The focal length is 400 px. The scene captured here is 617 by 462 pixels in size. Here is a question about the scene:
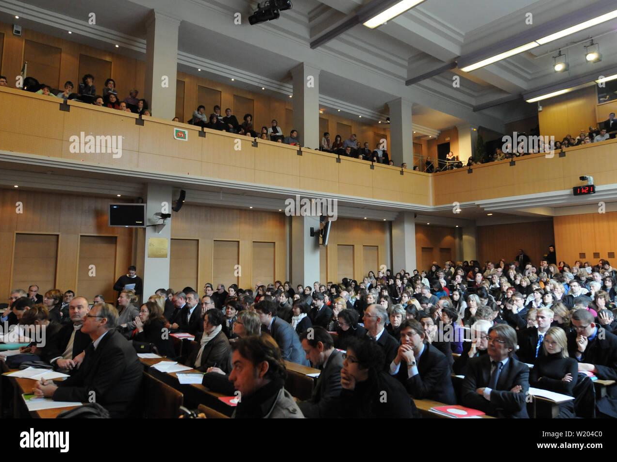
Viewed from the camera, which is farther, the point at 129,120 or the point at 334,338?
the point at 129,120

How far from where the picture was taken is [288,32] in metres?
11.8

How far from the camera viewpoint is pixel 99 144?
819cm

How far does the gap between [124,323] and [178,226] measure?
5.16 meters

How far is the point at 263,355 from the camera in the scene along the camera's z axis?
2.15m

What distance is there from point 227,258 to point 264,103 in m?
5.74

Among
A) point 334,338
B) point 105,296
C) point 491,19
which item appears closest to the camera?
point 334,338

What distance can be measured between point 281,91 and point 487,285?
917 centimetres

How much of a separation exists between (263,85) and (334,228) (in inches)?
212

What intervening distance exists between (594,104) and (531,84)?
228cm

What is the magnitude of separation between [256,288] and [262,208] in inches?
95.0

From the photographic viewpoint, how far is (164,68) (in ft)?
31.5

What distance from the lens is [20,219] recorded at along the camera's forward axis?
893cm

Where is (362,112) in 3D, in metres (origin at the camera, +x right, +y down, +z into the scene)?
(2.16, -4.70, 15.96)

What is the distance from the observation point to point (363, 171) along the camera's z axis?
1262cm

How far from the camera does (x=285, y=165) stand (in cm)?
1089

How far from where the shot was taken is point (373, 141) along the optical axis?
17.2 m

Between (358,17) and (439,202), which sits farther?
(439,202)

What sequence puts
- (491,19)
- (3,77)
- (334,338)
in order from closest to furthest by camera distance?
(334,338)
(3,77)
(491,19)

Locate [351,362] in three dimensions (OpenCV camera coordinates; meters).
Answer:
(0.25, 0.78, 2.36)

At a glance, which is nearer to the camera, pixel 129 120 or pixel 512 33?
pixel 129 120

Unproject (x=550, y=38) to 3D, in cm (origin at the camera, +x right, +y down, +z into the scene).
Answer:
(682, -545, 1131)

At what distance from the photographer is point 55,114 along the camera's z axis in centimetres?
779
